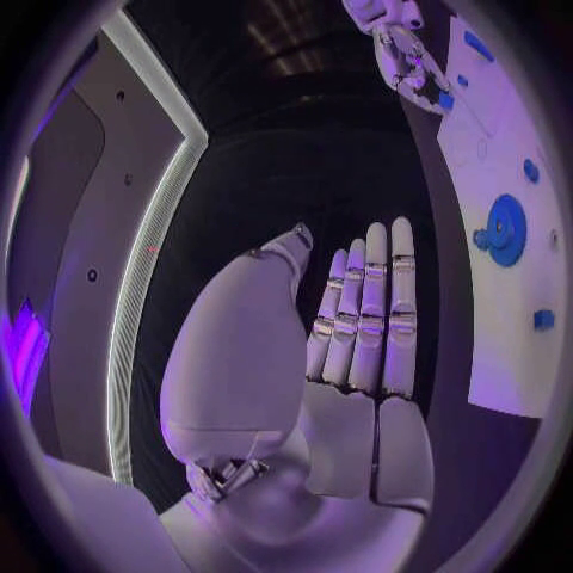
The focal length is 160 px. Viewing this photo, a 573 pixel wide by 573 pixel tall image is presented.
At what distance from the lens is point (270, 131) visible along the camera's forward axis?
3.138 feet

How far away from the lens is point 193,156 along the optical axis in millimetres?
1329

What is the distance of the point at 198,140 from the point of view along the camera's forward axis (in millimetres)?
1377

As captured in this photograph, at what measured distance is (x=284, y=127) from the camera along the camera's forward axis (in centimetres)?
91.5
